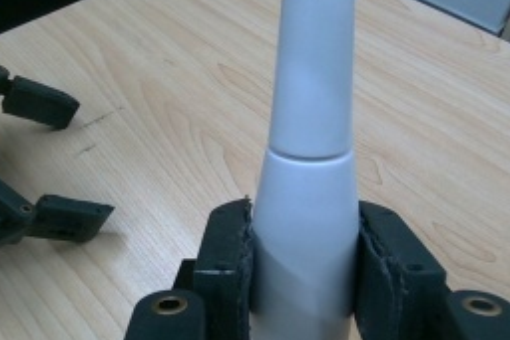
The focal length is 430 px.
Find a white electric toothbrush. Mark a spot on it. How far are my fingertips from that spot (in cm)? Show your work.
Where the fingertips would meet: at (298, 241), depth ~ 11.2 cm
White electric toothbrush: at (307, 199), depth ~ 8.5 cm
Ahead = object depth - fingertip depth = 8.5 - 11.2 = -2.7 cm
Right of the fingertips ~ 0.0 cm
Down from the fingertips ~ -1.0 cm
Straight-line distance = sqrt(ahead**2 + right**2 + down**2) = sqrt((-2.7)**2 + 0.0**2 + (-1.0)**2) = 2.9 cm
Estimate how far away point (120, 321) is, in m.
0.210
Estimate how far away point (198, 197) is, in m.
0.252
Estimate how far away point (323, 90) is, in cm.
8.0
